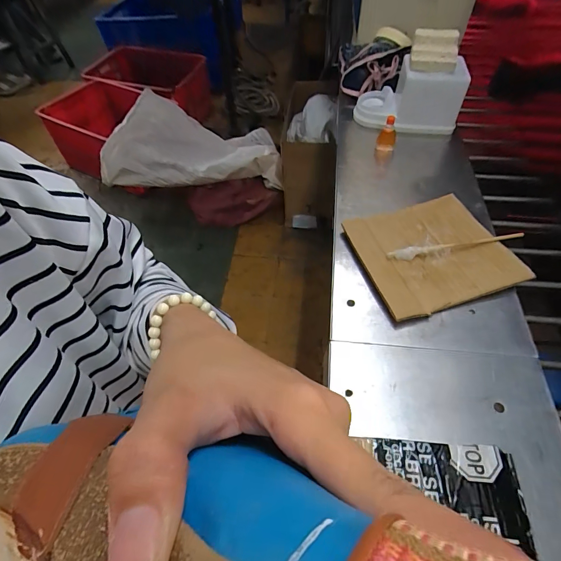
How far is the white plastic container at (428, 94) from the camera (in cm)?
66.9
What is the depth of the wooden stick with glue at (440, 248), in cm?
49.4
